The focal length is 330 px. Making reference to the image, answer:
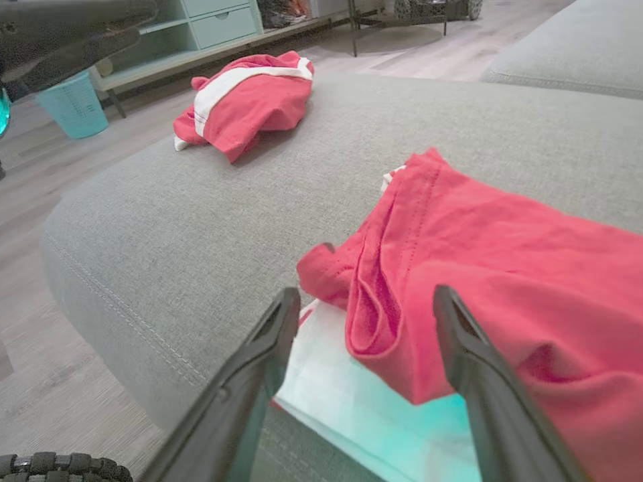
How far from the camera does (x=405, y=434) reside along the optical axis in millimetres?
130

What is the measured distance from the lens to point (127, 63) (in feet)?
6.245

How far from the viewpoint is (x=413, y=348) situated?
11.2 cm

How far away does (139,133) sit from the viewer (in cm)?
158.6

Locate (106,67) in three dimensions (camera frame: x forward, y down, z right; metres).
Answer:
(1.789, -0.848, -1.049)

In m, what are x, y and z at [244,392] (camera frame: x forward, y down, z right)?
(0.071, 0.033, -0.017)

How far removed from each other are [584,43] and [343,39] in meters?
2.344

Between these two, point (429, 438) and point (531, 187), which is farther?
point (531, 187)

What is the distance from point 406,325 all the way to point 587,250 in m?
0.084

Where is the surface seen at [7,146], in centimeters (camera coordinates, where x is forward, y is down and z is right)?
(178.0, -46.3, -153.7)

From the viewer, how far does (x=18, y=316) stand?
30.26 inches

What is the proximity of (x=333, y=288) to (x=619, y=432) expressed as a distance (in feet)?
0.369

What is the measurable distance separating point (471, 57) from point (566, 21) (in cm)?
130.4

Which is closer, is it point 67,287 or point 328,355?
point 328,355

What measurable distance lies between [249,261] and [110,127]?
1.852m

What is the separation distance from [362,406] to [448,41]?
253.1 cm

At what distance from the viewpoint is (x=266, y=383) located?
0.259ft

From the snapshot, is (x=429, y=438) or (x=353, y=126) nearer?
(x=429, y=438)

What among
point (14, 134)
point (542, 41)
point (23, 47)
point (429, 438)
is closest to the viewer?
point (429, 438)

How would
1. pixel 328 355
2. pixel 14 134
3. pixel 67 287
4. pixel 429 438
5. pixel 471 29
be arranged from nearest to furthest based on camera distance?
pixel 429 438 → pixel 328 355 → pixel 67 287 → pixel 14 134 → pixel 471 29

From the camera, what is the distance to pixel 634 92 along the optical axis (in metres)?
0.427

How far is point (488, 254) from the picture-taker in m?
0.140

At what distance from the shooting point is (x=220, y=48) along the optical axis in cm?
204.8
